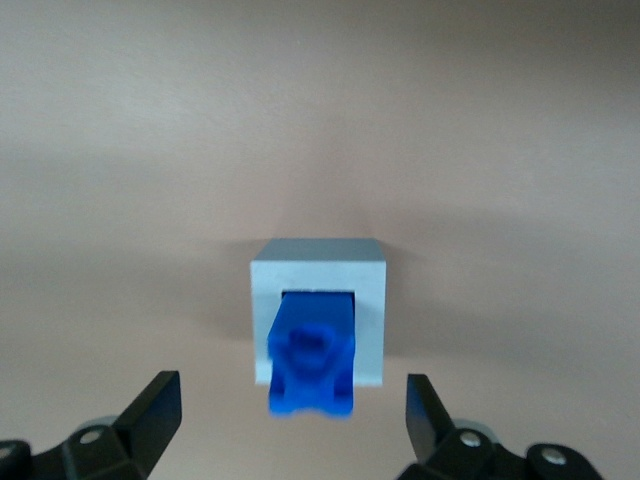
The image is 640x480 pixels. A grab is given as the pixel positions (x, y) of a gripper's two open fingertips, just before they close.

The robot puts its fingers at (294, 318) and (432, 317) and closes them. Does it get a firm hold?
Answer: No

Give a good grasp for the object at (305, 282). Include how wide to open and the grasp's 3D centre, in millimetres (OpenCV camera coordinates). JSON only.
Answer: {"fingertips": [[242, 356], [387, 352]], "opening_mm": 89, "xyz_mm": [-6, 70, 236]}

